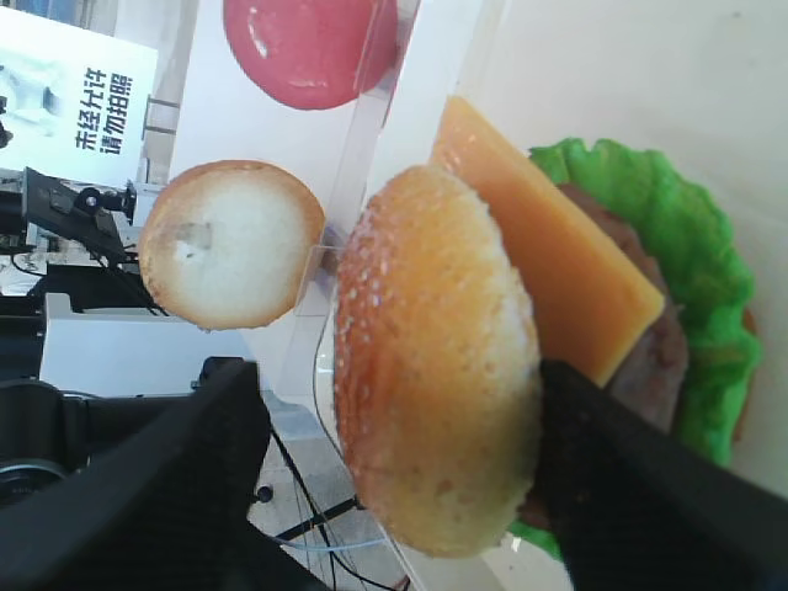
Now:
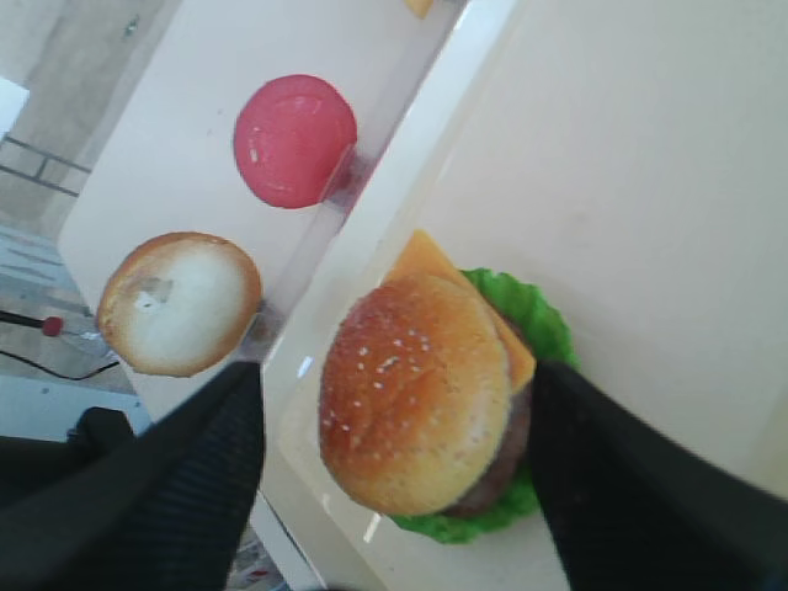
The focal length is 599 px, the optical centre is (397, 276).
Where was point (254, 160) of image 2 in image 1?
[263, 54]
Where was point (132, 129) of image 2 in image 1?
[198, 56]
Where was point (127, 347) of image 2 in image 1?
[182, 306]
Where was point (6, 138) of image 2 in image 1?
[147, 96]
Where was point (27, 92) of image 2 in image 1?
[154, 47]
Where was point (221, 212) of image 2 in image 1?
[282, 129]
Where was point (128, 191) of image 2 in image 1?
[205, 125]
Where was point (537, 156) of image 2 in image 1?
out of view
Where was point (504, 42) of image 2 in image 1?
out of view
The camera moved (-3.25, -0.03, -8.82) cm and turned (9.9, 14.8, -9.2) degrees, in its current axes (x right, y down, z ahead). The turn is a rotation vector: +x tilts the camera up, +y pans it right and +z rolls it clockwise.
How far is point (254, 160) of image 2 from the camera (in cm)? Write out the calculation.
Match in image 1: (263, 54)
Lens distortion: small
With the camera's turn undone = (263, 54) rotated by (-9.9, -14.8, 9.2) degrees = (131, 120)
Shift in x = 131 − 254 = -123 px
Pixels from centre = 131 − 397 = -266 px
Depth = (focal length × move right − pixels from centre × move ahead) ÷ shift = (599 × (-3.25) − (-266) × (-8.82)) ÷ (-123) = (-1946.75 − 2346.12) ÷ (-123) = -4292.87 ÷ (-123) = 34.9 cm
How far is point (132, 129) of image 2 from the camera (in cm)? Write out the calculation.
Match in image 1: (198, 56)
Lens distortion: small
With the camera's turn undone = (198, 56) rotated by (-9.9, -14.8, 9.2) degrees = (57, 106)
Shift in x = 57 − 132 = -75 px
Pixels from centre = 57 − 397 = -340 px
Depth = (focal length × move right − pixels from centre × move ahead) ÷ shift = (599 × (-3.25) − (-340) × (-8.82)) ÷ (-75) = (-1946.75 − 2998.8) ÷ (-75) = -4945.55 ÷ (-75) = 65.9 cm
